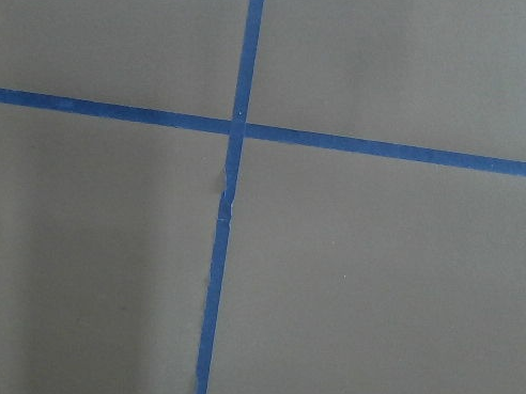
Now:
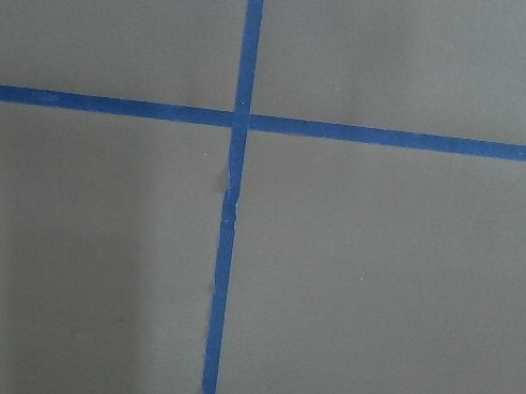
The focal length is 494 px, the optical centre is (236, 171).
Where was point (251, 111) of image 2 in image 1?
[247, 120]
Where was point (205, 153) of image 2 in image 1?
[205, 157]
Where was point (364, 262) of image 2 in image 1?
[347, 261]
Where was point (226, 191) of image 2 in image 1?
[222, 192]
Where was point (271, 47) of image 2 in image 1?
[266, 63]
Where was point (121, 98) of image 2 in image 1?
[130, 106]
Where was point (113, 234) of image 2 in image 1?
[119, 229]
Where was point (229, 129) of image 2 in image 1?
[226, 136]
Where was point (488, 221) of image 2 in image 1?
[462, 226]
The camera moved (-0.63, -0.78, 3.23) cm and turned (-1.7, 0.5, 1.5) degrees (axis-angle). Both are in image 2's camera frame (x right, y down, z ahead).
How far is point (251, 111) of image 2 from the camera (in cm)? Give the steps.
Match in image 1: (247, 120)
Lens distortion: small
With the camera's turn undone = (247, 120) rotated by (1.7, -0.5, -1.5) degrees = (241, 105)
Disparity in x = 241 − 251 = -10 px
Pixels from centre = 241 − 236 = 5 px
Depth = (focal length × move right − pixels from centre × move ahead) / disparity = (494 × (-0.63) − 5 × 3.23) / (-10) = (-311.22 − 16.15) / (-10) = -327.37 / (-10) = 32.7 cm
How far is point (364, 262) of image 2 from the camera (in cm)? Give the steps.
Match in image 1: (347, 261)
Lens distortion: small
With the camera's turn undone = (347, 261) rotated by (1.7, -0.5, -1.5) degrees = (344, 243)
Disparity in x = 344 − 364 = -20 px
Pixels from centre = 344 − 236 = 108 px
Depth = (focal length × move right − pixels from centre × move ahead) / disparity = (494 × (-0.63) − 108 × 3.23) / (-20) = (-311.22 − 348.84) / (-20) = -660.06 / (-20) = 33.0 cm
